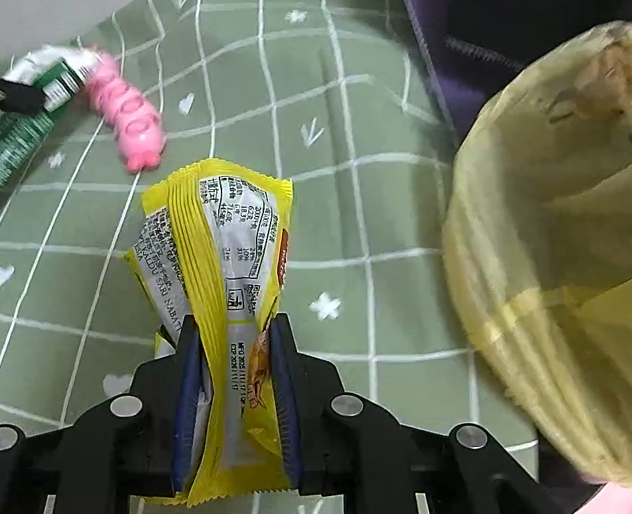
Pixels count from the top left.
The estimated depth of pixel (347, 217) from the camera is 0.21 m.
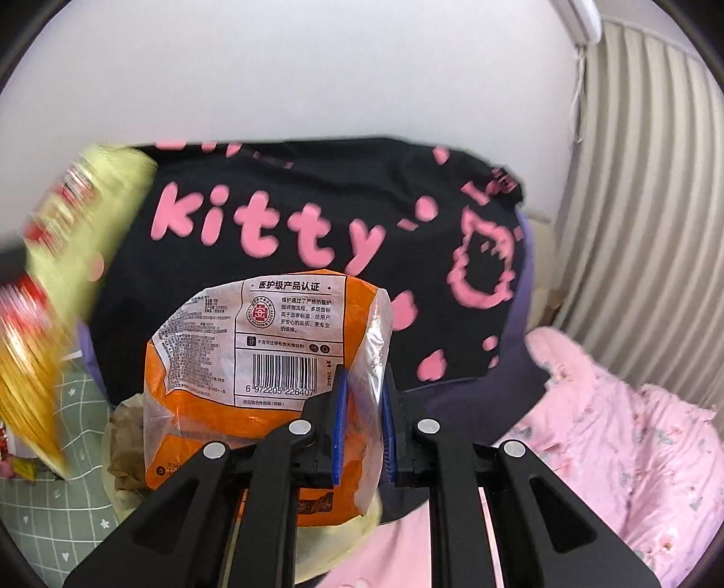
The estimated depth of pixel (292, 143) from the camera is 0.36 m.
